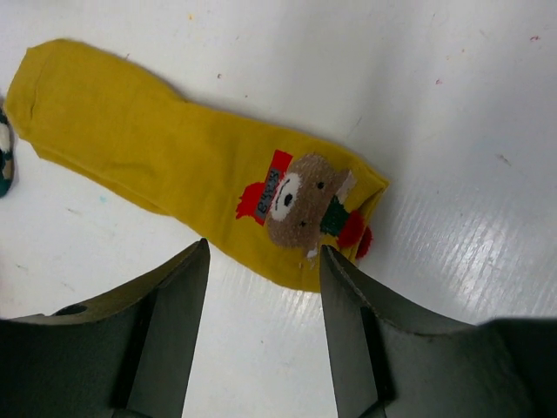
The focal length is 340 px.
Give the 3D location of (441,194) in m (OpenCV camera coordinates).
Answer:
(0.086, -0.009, 0.176)

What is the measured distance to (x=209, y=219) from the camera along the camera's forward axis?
0.686 feet

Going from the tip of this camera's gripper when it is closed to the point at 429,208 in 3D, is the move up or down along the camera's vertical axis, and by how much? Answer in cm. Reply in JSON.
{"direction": "up", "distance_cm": 1.9}

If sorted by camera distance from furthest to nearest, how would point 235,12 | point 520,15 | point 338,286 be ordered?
point 235,12
point 520,15
point 338,286

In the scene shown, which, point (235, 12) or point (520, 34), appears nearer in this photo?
point (520, 34)

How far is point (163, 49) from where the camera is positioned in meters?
0.224

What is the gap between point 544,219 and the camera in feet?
0.531

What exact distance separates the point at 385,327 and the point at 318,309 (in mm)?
147

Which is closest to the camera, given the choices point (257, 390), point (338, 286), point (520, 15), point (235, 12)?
point (338, 286)

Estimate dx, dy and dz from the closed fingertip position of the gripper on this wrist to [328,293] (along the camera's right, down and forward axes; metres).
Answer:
(0.025, 0.013, -0.023)

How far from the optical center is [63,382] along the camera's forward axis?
5.4 cm

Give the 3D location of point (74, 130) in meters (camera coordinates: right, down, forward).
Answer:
(-0.144, -0.057, 0.239)

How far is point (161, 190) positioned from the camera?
21.9cm

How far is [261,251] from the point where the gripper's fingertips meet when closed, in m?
0.050

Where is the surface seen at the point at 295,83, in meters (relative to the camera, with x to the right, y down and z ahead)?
(0.011, -0.074, 0.196)

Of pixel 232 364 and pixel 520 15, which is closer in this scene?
pixel 520 15

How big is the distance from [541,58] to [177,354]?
7.77 inches

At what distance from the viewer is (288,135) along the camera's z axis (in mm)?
190

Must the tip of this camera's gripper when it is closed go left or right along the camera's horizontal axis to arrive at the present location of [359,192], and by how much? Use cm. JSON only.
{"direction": "right", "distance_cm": 4.8}

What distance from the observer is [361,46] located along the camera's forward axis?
7.14 inches

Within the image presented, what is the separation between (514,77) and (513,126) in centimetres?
2.3

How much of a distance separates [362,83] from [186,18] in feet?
0.398

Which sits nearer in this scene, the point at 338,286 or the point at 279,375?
the point at 338,286

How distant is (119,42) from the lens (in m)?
0.235

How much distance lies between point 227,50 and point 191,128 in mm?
53

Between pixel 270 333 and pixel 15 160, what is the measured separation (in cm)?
25.8

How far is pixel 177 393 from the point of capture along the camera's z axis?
0.343ft
